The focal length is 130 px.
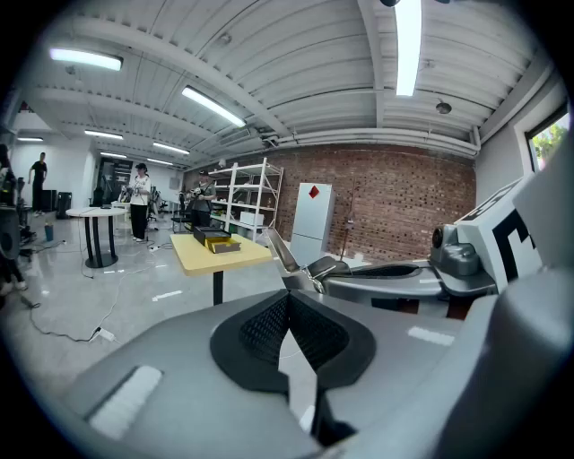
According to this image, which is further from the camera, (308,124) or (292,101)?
(308,124)

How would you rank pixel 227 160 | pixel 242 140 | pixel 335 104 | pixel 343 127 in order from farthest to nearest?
pixel 227 160 > pixel 242 140 > pixel 343 127 > pixel 335 104

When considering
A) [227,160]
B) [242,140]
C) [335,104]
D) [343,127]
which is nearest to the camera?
[335,104]

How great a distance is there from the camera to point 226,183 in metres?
12.903

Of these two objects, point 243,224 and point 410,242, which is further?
point 243,224

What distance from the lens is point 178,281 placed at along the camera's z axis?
4.486m

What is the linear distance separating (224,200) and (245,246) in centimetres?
959.4

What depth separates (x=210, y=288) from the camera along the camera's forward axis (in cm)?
480.2

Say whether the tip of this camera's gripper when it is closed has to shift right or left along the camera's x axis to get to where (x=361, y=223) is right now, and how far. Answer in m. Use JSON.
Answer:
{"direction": "right", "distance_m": 4.145}

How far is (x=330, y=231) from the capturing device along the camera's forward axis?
856.6cm

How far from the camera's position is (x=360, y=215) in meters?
7.634

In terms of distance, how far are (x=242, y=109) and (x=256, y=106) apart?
54.68 inches

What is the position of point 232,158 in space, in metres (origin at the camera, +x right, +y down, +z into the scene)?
(-6.519, -7.430, 12.970)

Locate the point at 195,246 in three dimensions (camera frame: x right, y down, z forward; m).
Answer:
(-2.066, 0.433, 2.496)

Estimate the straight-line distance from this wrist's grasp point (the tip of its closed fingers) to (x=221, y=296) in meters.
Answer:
4.031

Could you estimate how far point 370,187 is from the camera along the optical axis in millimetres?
7279

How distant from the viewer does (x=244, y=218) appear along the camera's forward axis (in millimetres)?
9513

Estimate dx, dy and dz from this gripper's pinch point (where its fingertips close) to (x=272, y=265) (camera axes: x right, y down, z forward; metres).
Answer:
(-1.309, 2.399, 8.078)

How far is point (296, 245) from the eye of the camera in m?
7.436

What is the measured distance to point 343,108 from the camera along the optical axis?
5904 millimetres

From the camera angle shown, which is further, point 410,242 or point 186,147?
point 186,147

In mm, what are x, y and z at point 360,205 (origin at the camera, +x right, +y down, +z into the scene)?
(4062, -1276, 7644)

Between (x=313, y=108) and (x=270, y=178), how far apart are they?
602.5 cm

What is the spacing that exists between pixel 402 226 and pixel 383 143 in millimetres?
5175

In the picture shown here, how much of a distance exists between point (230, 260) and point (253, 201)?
10092 millimetres

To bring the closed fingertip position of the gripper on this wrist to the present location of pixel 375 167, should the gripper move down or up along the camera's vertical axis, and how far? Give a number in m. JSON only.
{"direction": "up", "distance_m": 3.677}

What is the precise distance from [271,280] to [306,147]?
9.215 m
